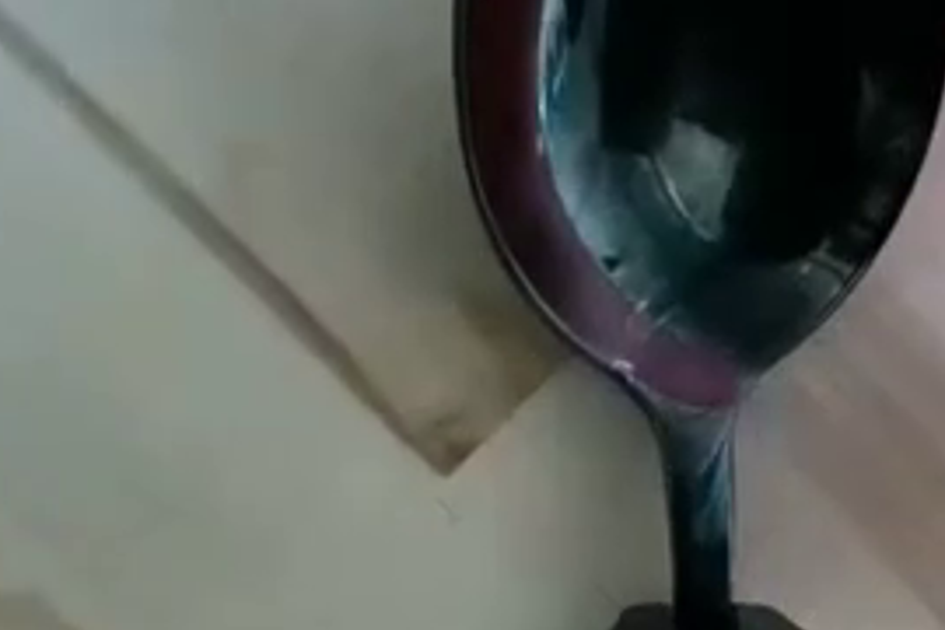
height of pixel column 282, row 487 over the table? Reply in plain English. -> Relative to the table, the height of pixel column 282, row 487 is 0.0 cm.
